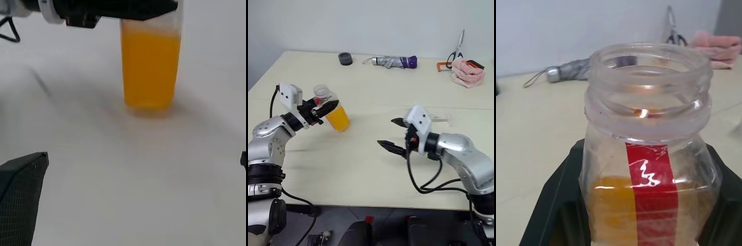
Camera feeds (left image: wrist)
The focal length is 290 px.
distance camera the spot at (172, 97)

approximately 320 mm

Is the distance from the camera to the spot at (61, 16) smaller than the distance from the camera to the spot at (128, 106)?

yes

How far is the spot at (159, 140) from me, looking through this camera?

approximately 290 mm

distance camera the spot at (157, 147)

approximately 283 mm

Let me check the distance from the spot at (159, 140) to the spot at (128, 106).

approximately 64 mm

Could you tell me how far apart the spot at (61, 16) and the spot at (172, 97) really are?

approximately 142 mm

distance from the spot at (175, 66) to the spot at (157, 147)?

approximately 84 mm

At what distance from the camera does the spot at (14, 141) appear?

approximately 291 mm

